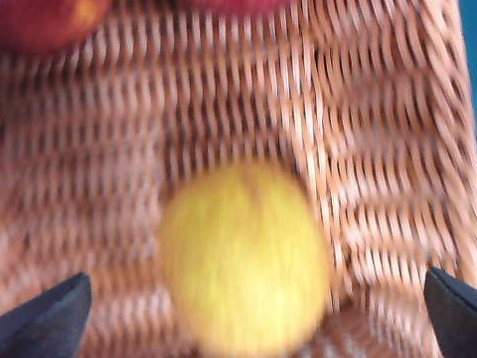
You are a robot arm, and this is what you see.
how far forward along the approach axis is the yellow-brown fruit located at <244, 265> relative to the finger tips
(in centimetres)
2.2 centimetres.
